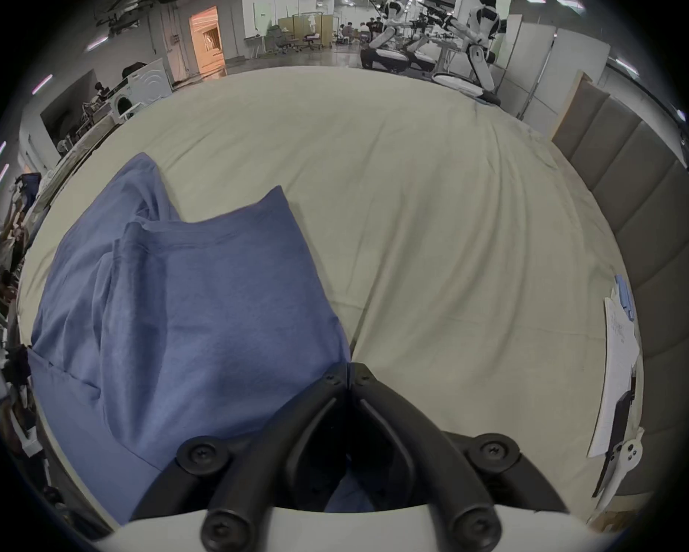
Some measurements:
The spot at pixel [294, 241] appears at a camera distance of 13.0 centimeters.
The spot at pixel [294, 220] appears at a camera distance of 13.7 centimeters.
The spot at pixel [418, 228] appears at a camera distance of 15.5 centimeters.
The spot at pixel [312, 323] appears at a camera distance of 11.2 centimeters.
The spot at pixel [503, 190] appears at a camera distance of 19.3 centimeters.
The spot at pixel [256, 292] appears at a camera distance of 11.6 centimeters.
